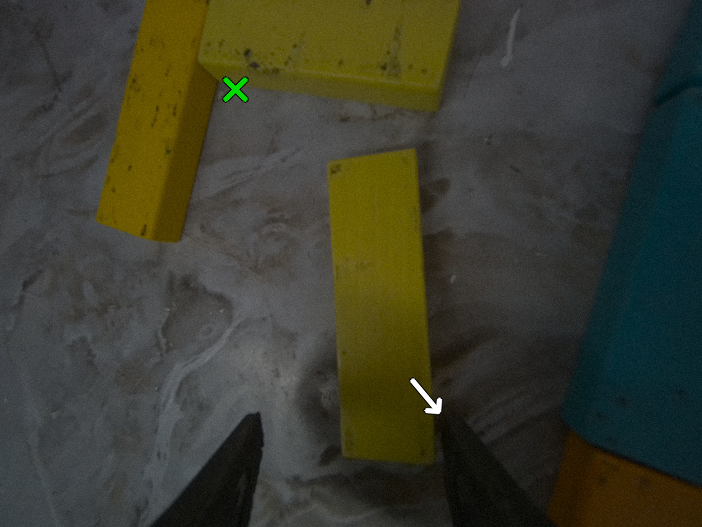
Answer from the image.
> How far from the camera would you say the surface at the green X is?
12 cm.
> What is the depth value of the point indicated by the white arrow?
10 cm.
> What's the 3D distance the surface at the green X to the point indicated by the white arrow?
14 cm.
